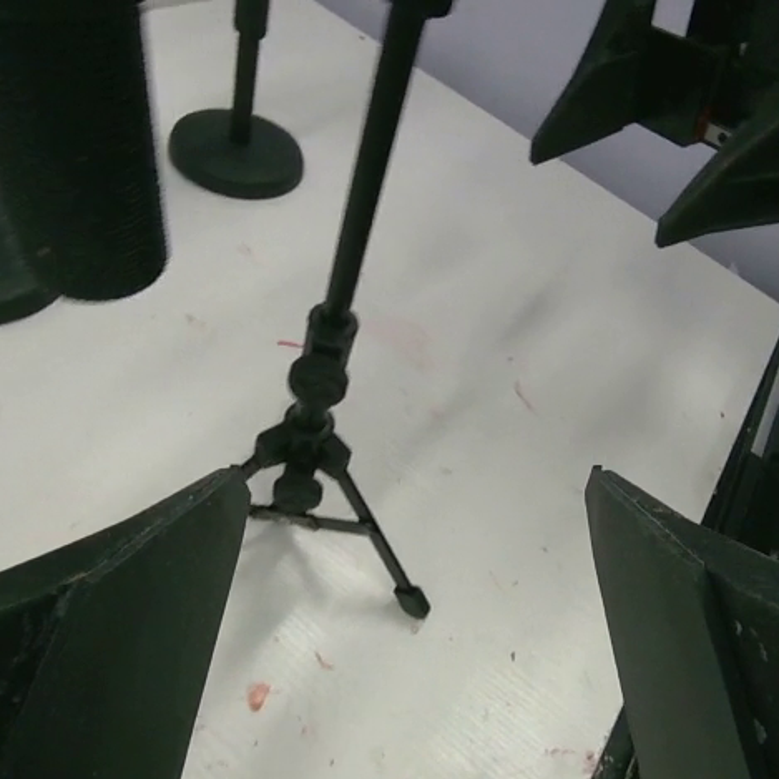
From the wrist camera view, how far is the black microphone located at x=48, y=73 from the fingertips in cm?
10.2 cm
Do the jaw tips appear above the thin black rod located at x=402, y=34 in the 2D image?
no
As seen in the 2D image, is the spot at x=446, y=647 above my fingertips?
no
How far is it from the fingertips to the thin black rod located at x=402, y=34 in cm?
11.3 cm
